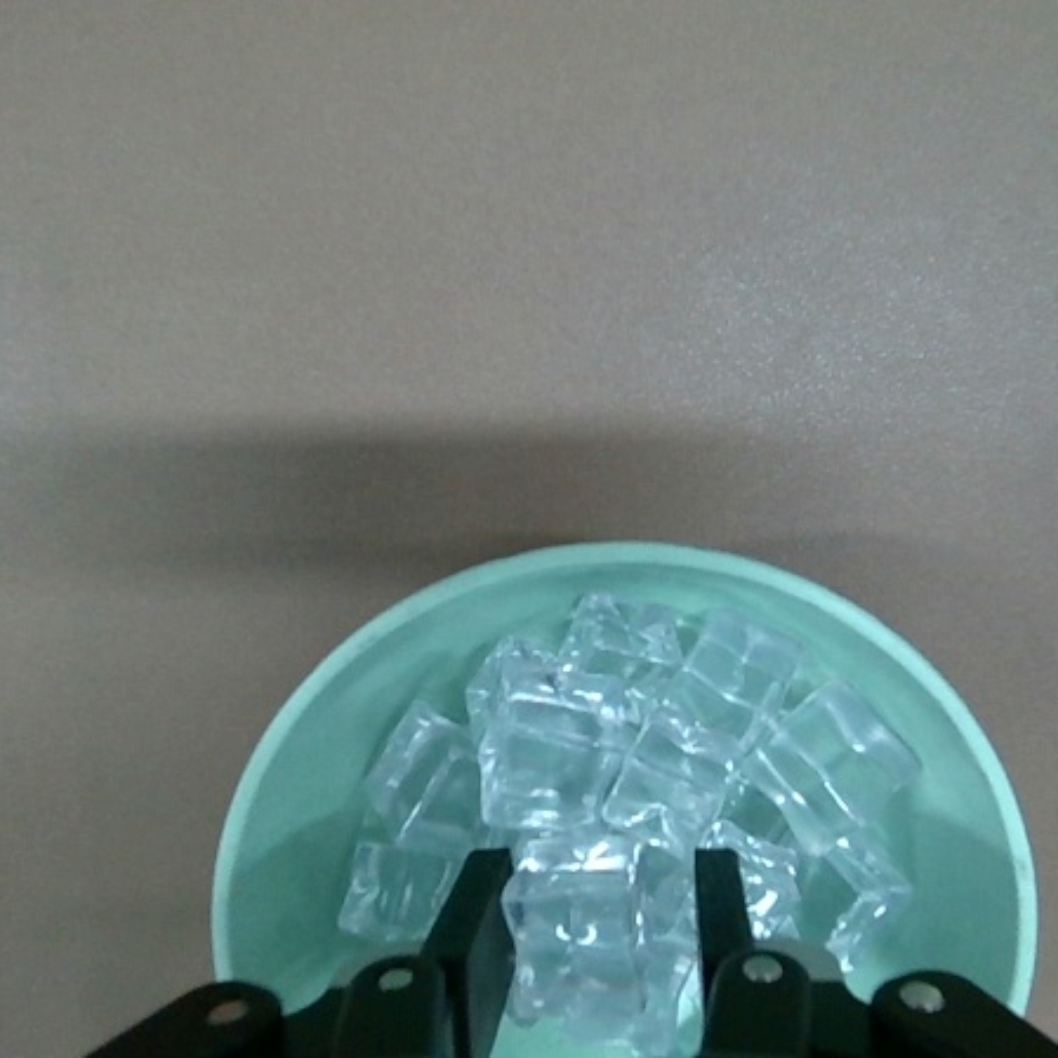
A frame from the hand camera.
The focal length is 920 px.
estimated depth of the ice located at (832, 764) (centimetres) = 17.3
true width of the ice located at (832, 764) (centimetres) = 2.6
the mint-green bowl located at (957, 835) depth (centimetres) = 16.0
